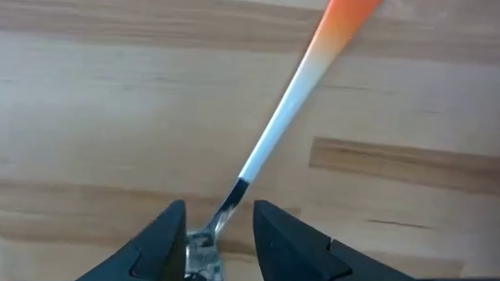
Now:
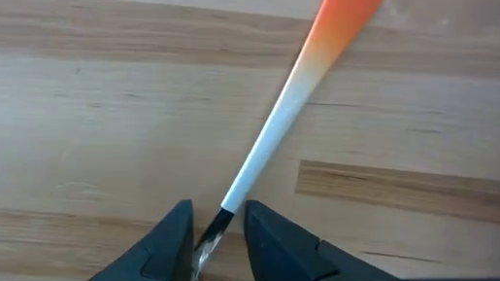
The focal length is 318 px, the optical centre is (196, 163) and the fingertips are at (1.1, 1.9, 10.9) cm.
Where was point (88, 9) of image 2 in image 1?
out of view
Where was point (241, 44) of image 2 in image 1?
[260, 32]
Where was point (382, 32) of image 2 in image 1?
[388, 22]
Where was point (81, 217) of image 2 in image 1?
[112, 189]
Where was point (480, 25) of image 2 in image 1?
[477, 17]
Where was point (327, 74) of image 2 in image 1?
[333, 62]
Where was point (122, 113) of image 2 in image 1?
[152, 95]
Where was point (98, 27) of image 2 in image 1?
[135, 16]
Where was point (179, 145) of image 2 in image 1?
[201, 123]
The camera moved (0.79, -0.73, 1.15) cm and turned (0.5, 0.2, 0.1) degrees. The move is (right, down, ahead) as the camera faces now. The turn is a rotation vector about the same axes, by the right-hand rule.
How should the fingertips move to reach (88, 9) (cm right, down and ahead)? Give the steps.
Same point in image 1: out of view, so can't triangulate
Depth by eye ≈ 9.6 cm
Right of the camera = (x - centre x) · depth / focal length = (88 - 196) · 9.6 / 318 = -3.3 cm
Down from the camera = (y - centre y) · depth / focal length = (9 - 163) · 9.6 / 318 = -4.6 cm
From the fingertips = (right, down, depth) - fingertips = (-3.3, -4.6, 9.6) - (1.1, 1.9, 10.9) = (-4.4, -6.5, -1.3) cm
Between the fingers? no
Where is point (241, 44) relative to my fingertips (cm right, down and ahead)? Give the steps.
Same point in image 1: (260, 32)
Lens distortion: small
Without the rotation = (260, 32) rotated by (-0.5, -0.2, -0.1) degrees = (258, 35)
Shift in x = 258 - 241 = 17 px
Pixels from centre = 258 - 196 = 62 px
Depth = (focal length · move right - pixels from centre · move ahead) / shift = (318 · 0.79 - 62 · 1.15) / 17 = (251.22 - 71.3) / 17 = 179.92 / 17 = 10.6 cm
Right of the camera = (x - centre x) · depth / focal length = (241 - 196) · 10.6 / 318 = 1.5 cm
Down from the camera = (y - centre y) · depth / focal length = (44 - 163) · 10.6 / 318 = -4.0 cm
From the fingertips = (right, down, depth) - fingertips = (1.5, -4.0, 10.6) - (1.1, 1.9, 10.9) = (0.4, -5.9, -0.3) cm
Between the fingers? no
